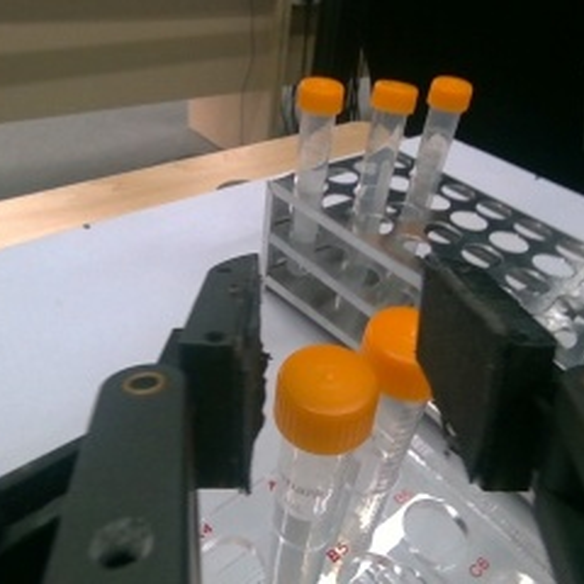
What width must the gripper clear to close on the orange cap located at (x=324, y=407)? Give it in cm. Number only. 1.9
